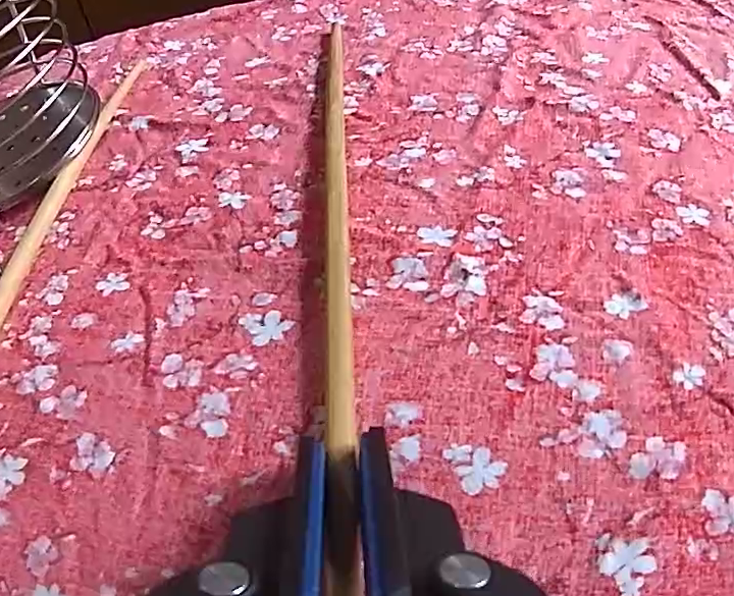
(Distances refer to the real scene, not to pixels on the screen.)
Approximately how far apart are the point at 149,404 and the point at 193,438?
1.6 cm

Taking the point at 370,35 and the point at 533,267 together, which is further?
the point at 370,35

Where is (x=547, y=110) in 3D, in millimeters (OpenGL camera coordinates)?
(64, 66, -209)

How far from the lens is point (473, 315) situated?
0.153 meters

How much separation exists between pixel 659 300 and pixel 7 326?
7.35 inches

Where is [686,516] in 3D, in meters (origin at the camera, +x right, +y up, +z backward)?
(0.067, -0.045, -0.113)

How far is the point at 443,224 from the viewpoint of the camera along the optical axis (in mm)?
176

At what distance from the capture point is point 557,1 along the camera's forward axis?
269 mm

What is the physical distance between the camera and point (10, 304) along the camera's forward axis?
0.570 feet

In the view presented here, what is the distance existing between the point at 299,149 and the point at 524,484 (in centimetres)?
13.4

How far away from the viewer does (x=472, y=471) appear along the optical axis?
126 mm

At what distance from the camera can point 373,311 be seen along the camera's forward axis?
15.8cm

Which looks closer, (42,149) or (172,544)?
(172,544)

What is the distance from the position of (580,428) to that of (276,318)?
8.0 centimetres

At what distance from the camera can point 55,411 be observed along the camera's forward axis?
0.148 m

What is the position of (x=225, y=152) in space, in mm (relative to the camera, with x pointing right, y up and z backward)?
(-49, 51, -210)

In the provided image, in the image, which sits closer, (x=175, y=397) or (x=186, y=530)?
(x=186, y=530)

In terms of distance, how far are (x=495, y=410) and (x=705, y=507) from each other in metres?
0.052

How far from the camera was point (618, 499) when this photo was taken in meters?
0.118

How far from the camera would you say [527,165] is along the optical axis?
0.622 feet

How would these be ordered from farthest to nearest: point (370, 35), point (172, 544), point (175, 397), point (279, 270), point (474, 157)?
1. point (370, 35)
2. point (474, 157)
3. point (279, 270)
4. point (175, 397)
5. point (172, 544)

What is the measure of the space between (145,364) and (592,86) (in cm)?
18.4

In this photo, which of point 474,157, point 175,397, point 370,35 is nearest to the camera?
point 175,397
